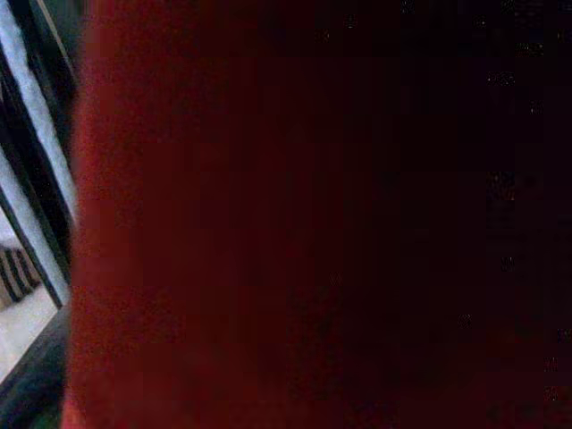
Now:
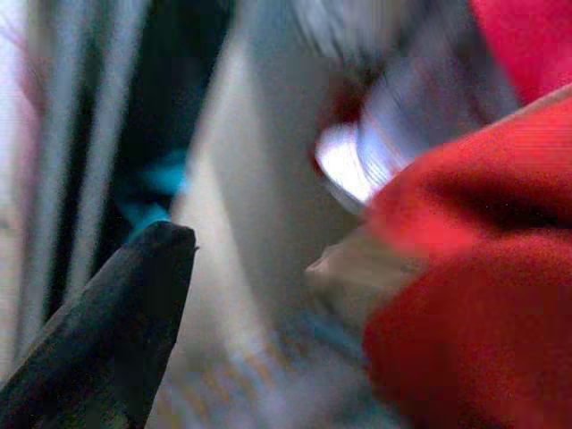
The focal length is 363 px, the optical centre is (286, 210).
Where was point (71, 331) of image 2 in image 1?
on the gripper
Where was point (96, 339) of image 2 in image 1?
on the gripper
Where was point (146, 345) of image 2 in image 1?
on the gripper
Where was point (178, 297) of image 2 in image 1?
on the gripper
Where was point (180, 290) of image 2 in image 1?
on the gripper
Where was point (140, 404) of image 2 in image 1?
on the gripper
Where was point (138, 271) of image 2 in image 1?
on the gripper
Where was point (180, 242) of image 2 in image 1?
on the gripper
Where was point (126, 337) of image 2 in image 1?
on the gripper
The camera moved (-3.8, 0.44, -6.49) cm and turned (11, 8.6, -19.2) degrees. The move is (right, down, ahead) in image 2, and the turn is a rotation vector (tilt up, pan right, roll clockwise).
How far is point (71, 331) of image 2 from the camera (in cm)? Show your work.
Match in image 1: it moves with the camera, so can't triangulate
Depth by eye ≈ 5.8 cm
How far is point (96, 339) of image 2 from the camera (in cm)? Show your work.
Match in image 1: it moves with the camera, so can't triangulate
Depth by eye ≈ 5.8 cm
